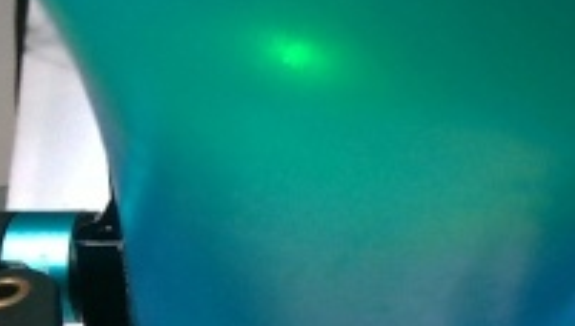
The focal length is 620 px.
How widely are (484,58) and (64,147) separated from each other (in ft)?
0.979

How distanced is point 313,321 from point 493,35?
3.1cm

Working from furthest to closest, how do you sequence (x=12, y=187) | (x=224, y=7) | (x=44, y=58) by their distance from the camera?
(x=44, y=58) → (x=12, y=187) → (x=224, y=7)

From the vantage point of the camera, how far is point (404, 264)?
5.7 cm

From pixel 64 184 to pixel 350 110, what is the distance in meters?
0.275

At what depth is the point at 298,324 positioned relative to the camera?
0.062 meters

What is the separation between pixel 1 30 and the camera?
5.412 feet

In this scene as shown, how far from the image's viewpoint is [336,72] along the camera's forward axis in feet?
0.160

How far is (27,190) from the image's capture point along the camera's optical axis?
0.295m

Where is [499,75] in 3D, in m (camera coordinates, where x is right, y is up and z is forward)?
(0.016, 0.007, 0.049)

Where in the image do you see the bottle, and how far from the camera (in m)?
(384, 87), 0.049 m

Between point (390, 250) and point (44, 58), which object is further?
point (44, 58)

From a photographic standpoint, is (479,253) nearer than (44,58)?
Yes

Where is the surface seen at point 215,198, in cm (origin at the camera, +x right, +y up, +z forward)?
(-0.7, -0.3, 5.6)

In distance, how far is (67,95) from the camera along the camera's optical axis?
1.129ft

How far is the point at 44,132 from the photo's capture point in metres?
0.323

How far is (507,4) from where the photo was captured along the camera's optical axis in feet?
0.151
